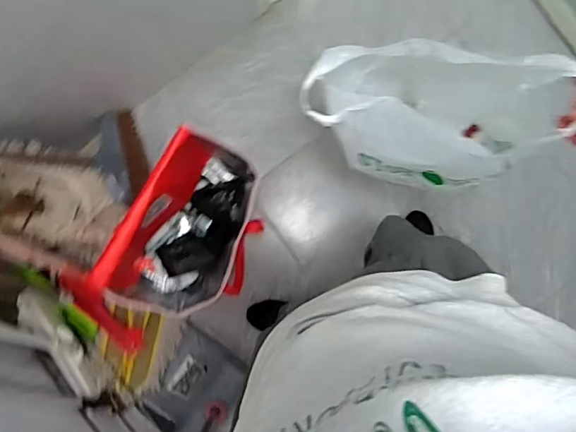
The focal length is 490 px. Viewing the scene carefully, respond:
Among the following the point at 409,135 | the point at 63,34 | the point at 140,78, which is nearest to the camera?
the point at 409,135

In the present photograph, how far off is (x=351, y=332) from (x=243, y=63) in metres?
1.172

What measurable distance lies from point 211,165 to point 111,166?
0.878 ft

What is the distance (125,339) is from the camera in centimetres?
138.7

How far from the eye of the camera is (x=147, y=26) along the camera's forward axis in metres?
1.294

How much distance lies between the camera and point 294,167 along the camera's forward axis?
4.735 feet

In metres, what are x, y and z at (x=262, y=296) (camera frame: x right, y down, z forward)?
(-0.073, 0.234, 1.437)

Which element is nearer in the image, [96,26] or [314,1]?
[96,26]

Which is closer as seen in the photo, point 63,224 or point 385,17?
point 63,224

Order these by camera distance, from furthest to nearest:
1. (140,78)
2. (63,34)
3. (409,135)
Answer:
1. (140,78)
2. (63,34)
3. (409,135)

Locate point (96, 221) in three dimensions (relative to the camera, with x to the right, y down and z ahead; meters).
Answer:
(-0.499, 0.014, 1.279)

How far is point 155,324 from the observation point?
55.38 inches

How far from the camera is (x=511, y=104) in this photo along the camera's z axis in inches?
35.99

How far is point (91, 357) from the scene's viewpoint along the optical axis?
1.387m

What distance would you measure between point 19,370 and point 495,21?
5.404 ft

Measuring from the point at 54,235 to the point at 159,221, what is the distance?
249mm

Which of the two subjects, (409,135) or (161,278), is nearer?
(409,135)

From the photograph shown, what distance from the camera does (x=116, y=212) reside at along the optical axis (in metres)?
1.308

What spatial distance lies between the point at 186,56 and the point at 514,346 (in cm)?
127.4

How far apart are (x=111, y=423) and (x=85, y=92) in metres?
0.912

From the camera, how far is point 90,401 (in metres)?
1.295

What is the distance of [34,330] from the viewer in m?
1.281

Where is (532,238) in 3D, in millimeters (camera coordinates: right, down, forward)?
(724, 68, 1454)
